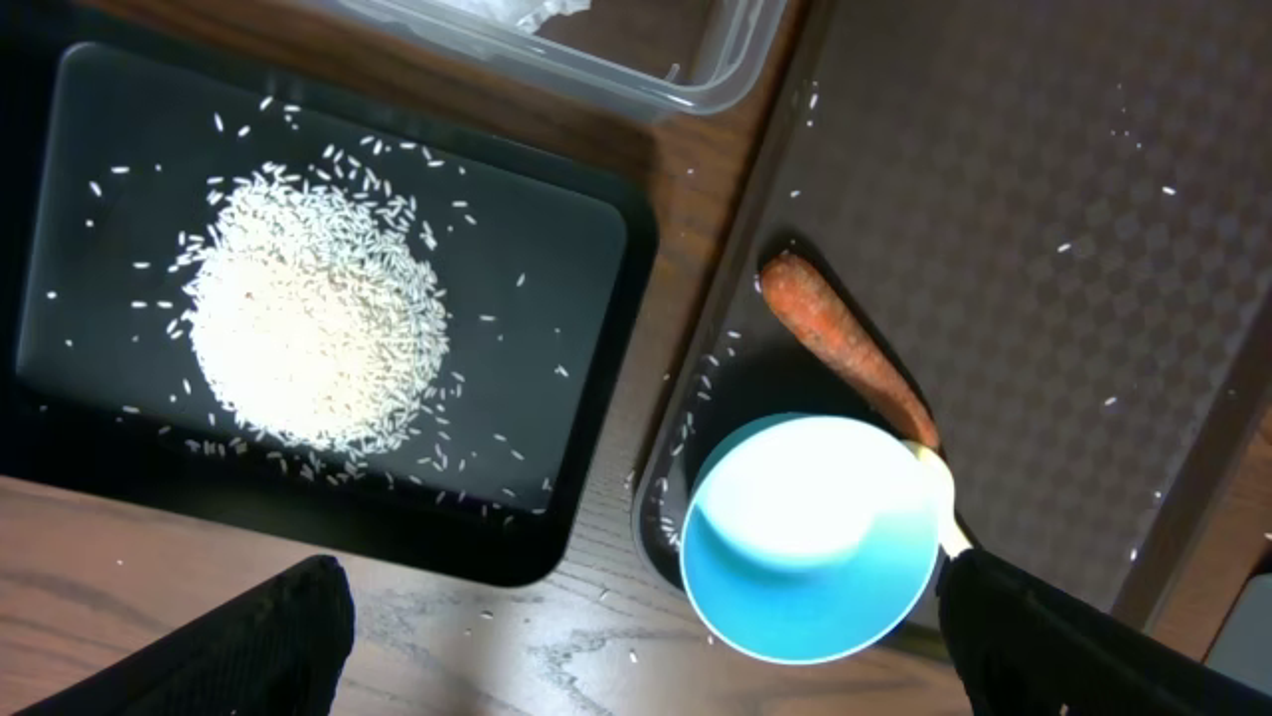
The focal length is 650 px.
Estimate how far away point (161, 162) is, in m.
0.277
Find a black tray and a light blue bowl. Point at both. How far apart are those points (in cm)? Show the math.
Black tray: pixel (116, 92), depth ≈ 27.1 cm
Light blue bowl: pixel (805, 549), depth ≈ 33.4 cm
Offset across the image ≈ 37.4 cm
Depth offset = 33.4 - 27.1 = 6.3 cm
Straight-line distance = √(offset across the image² + depth offset²) = √(37.4² + 6.3²) = 37.9 cm
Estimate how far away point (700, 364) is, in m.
0.315
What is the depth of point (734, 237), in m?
0.306
